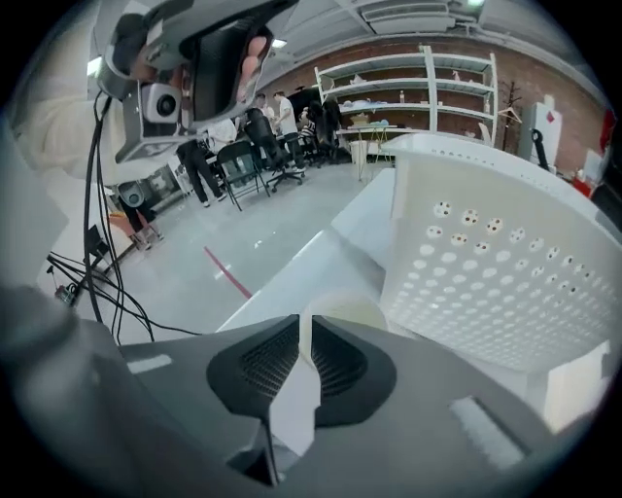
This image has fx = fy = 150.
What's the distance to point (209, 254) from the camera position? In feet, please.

4.0 feet.

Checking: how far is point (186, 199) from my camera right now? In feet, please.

11.4 feet.

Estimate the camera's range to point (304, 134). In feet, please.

8.6 feet.

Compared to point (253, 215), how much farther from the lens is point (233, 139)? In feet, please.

2.0 feet.

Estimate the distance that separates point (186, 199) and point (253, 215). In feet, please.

11.9 feet.

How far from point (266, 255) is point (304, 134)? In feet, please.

9.3 feet.

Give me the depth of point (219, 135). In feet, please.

6.7 feet.

